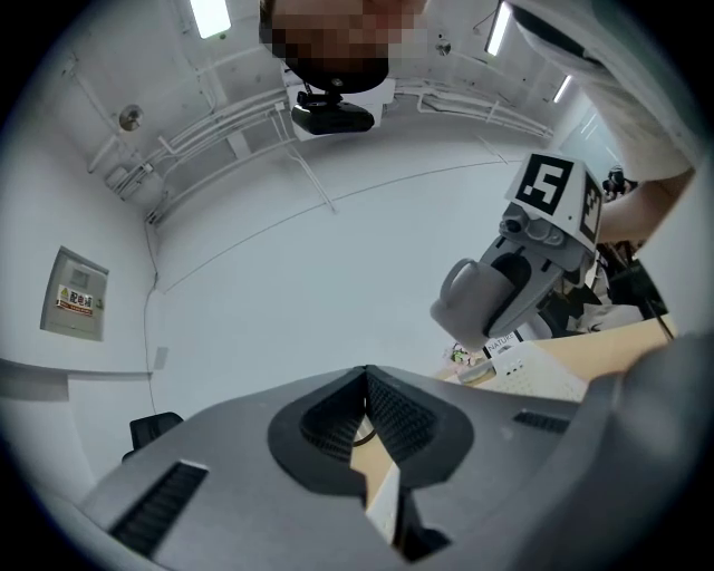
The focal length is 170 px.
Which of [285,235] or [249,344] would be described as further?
[285,235]

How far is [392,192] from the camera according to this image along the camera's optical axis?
4.010 ft

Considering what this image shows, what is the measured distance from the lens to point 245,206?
1149 millimetres

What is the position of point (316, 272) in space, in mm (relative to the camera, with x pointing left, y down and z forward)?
(263, -81, 1010)

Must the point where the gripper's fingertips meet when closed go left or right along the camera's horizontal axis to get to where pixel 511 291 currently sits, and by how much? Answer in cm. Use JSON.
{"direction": "right", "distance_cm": 16.7}

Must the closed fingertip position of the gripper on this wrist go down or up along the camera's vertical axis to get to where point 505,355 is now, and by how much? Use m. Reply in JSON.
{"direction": "down", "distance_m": 0.091}

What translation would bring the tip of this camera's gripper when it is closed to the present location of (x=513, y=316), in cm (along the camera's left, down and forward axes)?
(-16.3, -2.0, 3.7)

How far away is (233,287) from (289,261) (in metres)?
0.422

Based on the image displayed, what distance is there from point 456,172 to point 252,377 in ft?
7.808

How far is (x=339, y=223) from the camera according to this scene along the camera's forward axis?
3.669ft

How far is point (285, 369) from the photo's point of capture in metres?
0.844

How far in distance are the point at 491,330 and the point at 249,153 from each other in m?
2.153

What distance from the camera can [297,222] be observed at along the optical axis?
1.114 metres

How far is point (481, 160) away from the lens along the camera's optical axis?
149.4cm

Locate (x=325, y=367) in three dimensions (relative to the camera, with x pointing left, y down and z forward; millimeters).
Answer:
(186, 447, 857)

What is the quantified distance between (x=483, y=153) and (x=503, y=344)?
2483mm

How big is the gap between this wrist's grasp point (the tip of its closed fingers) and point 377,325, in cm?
84.6

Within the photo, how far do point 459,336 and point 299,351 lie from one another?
2.917 feet

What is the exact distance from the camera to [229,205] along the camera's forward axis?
3.785 ft

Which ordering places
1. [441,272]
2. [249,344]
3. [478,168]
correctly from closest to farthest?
[249,344], [441,272], [478,168]

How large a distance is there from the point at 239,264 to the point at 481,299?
1289mm

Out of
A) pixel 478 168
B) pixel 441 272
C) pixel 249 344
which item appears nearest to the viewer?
pixel 249 344

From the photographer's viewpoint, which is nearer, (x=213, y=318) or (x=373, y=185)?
(x=213, y=318)

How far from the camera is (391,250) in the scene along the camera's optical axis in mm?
1071

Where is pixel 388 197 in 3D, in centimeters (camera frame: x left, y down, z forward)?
(-22.7, -68.0, 120.3)

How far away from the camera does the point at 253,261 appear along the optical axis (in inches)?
40.15

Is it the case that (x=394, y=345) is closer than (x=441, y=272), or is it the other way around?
(x=394, y=345)
